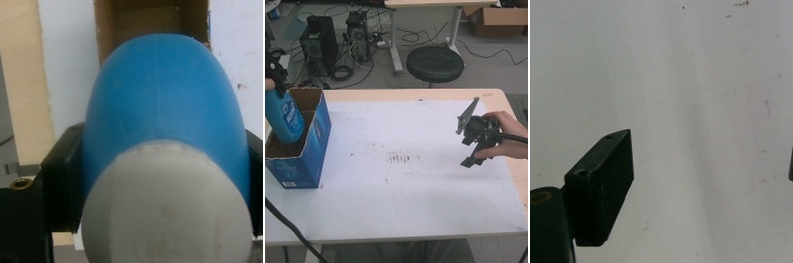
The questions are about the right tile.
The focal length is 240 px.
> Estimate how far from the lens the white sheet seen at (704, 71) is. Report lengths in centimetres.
21 centimetres
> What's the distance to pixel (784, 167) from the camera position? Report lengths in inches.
8 inches
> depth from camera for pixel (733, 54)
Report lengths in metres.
0.21 metres
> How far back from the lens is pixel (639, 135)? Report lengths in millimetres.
219 millimetres
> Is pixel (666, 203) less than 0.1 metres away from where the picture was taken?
No
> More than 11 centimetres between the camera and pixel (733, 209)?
Yes
